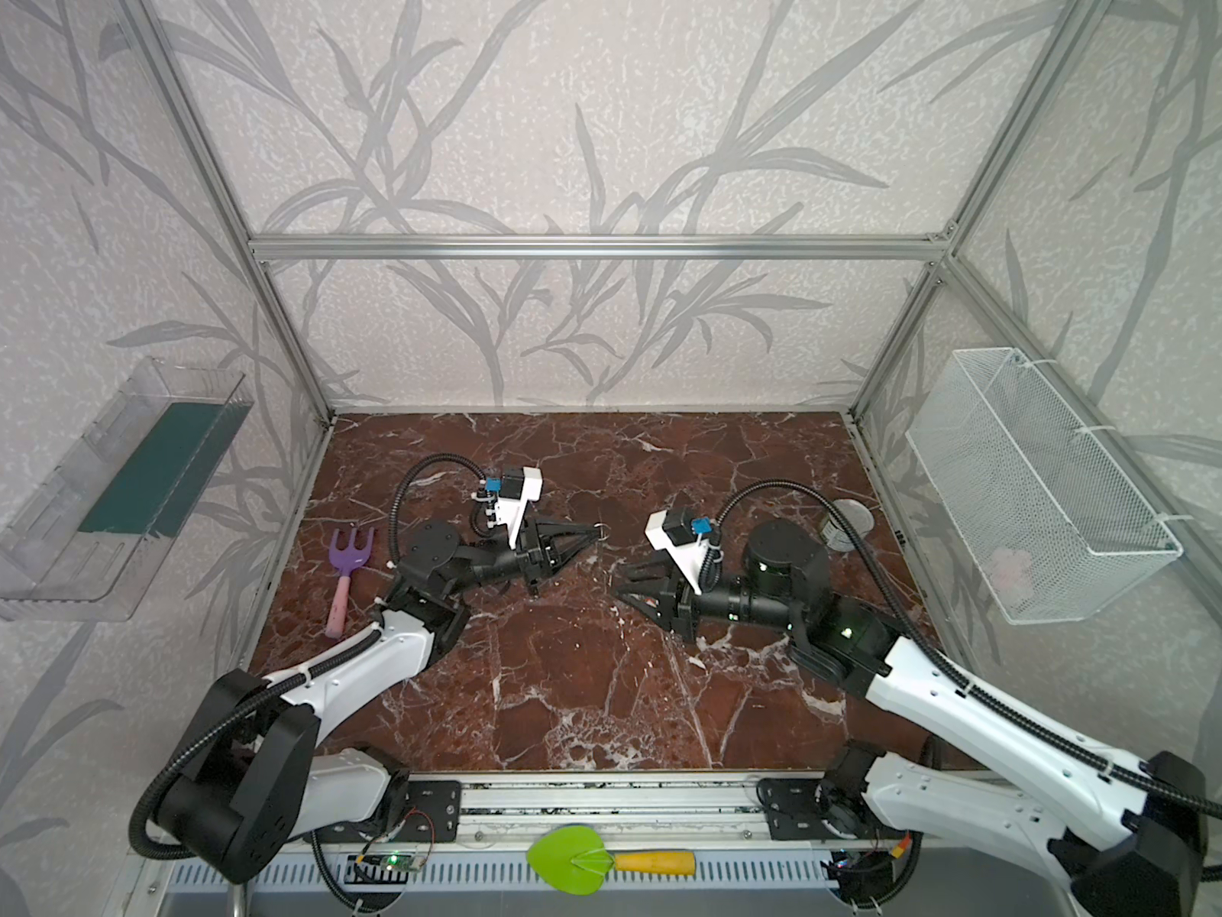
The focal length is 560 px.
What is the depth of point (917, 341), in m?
1.10
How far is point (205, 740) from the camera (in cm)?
40.6
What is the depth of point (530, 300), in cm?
107.3
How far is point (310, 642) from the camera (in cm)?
90.8
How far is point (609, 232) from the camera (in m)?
0.97
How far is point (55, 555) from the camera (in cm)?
62.6
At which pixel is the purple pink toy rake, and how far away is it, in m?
(346, 561), 0.990 m
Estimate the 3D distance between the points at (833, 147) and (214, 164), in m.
0.94
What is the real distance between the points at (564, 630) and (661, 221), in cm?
70.6
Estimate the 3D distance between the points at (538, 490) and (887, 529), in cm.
76.9
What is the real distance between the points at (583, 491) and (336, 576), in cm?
47.3
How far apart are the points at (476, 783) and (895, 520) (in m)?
0.89
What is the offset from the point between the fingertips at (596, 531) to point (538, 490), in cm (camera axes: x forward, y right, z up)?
-5.4, -7.0, 5.4
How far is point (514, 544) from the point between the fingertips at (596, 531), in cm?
10.6
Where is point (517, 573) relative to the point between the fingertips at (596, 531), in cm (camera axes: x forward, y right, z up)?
-2.3, -9.6, -4.7
